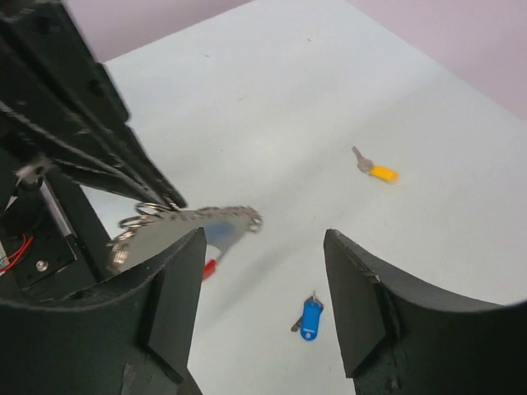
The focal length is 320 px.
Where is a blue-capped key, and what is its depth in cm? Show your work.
Position in the image: (314, 308)
Opposite edges: (307, 340), (314, 299)
Size in pixels = √((314 − 307)² + (340 − 299)²) = 42 px
Actual size ≈ 5.0 cm
Depth = focal length × actual size / size in pixels = 320 × 5.0 / 42 = 38.1 cm
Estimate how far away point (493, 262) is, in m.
0.449
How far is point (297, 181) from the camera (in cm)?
50.7
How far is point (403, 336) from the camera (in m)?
0.064
